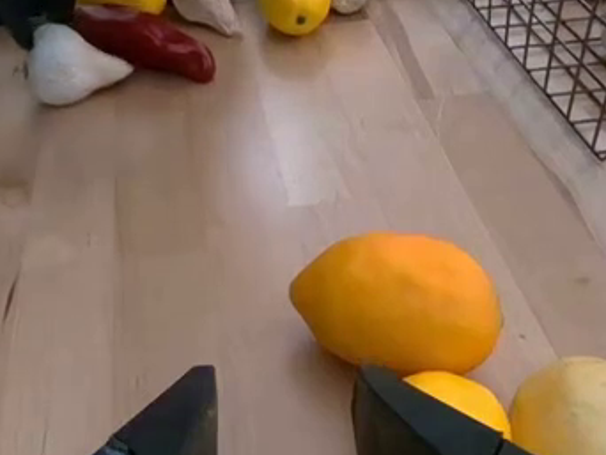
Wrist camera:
Report the depth value at the dark red pepper at x=123, y=30.
Answer:
38.4cm.
From this photo, how wide is the dark red pepper at x=123, y=30?
Answer:
3.6cm.
Along the viewing direction, how far away is the whitish bulb at x=71, y=69?
Answer:
36.8cm.
how long is the thing, the dark red pepper at x=123, y=30
Answer:
9.9cm.
